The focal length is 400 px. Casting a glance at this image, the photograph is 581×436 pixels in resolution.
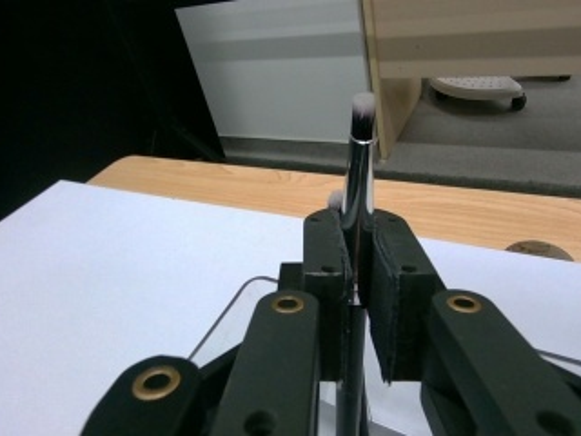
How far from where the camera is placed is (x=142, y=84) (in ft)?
4.564

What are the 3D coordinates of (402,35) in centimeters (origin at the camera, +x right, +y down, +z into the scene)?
(34.7, -56.6, 119.7)

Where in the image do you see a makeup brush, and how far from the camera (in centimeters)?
[360,171], 9.0 centimeters

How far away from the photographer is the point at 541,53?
3.465ft

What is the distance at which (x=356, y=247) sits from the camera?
96 mm

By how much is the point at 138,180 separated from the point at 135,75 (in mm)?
1025

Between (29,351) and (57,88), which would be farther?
(57,88)

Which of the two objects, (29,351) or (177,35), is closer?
(29,351)

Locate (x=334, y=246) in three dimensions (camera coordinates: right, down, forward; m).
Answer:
(0.010, 0.006, 0.089)

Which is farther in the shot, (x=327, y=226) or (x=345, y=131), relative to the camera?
(x=345, y=131)

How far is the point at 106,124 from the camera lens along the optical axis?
4.618 ft

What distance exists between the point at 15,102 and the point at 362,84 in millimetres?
1046

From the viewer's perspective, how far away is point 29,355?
304mm

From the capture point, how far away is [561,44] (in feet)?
3.347

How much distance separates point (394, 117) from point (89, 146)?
110.2cm

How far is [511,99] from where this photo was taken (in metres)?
1.513

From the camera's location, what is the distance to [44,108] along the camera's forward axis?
1.242m

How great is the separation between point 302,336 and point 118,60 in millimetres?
1553
